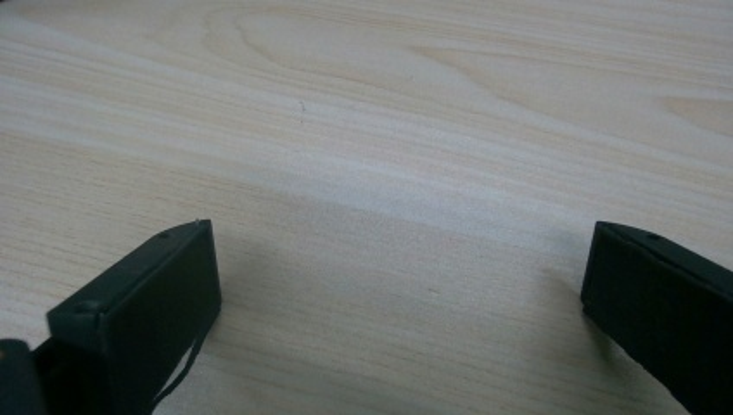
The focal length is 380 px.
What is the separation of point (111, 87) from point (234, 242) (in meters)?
0.093

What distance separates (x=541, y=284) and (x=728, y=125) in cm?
10.6

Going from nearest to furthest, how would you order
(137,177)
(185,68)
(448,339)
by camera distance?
(448,339) → (137,177) → (185,68)

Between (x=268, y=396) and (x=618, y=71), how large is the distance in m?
0.177

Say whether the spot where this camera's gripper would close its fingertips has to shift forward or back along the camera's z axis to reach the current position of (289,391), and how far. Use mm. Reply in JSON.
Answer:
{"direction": "back", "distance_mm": 23}

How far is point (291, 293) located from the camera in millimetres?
103

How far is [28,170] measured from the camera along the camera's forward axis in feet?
0.411

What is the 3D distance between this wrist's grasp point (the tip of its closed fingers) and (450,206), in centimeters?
2.2

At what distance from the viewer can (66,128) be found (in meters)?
0.136

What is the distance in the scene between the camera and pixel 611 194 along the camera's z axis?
0.122 metres

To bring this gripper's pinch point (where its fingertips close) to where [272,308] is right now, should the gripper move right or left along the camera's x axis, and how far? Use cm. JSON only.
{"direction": "left", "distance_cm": 3.4}

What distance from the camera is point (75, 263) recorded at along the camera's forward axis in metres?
0.106

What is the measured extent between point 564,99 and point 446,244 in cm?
8.3

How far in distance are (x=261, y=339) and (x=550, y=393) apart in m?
0.072

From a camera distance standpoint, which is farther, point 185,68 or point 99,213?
point 185,68

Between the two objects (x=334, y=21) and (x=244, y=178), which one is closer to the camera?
(x=244, y=178)

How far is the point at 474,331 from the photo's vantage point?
0.097m

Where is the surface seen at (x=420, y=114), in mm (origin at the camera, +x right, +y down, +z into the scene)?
(21, -35, 142)

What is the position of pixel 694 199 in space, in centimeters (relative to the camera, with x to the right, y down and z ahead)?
(10.7, -0.3, 12.0)

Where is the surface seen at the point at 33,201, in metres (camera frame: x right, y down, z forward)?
(-0.105, -0.002, 0.118)

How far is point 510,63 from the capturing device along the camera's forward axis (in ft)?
0.520

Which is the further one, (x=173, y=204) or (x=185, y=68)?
(x=185, y=68)

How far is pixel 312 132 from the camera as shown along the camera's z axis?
5.37 inches

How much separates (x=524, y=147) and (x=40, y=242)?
15.7 centimetres

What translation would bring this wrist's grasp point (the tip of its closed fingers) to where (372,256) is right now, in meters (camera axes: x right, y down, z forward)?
(-0.007, 0.006, -0.003)

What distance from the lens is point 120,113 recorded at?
14.0cm

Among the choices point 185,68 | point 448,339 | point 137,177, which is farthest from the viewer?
point 185,68
